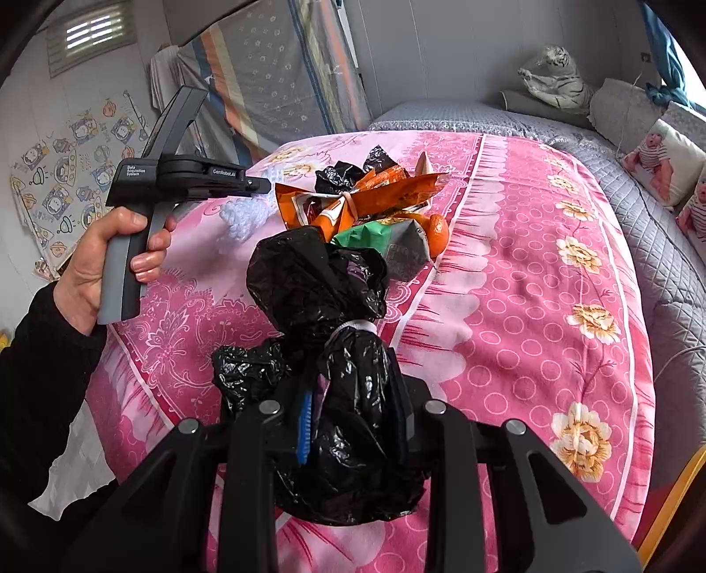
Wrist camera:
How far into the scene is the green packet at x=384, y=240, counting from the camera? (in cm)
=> 16.0 centimetres
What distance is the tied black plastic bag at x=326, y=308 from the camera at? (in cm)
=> 11.7 centimetres
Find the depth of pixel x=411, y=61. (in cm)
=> 154.4 centimetres
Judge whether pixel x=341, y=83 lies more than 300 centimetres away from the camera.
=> no
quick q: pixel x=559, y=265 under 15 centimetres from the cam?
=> no
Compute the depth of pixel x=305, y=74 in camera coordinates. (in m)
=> 1.435 metres
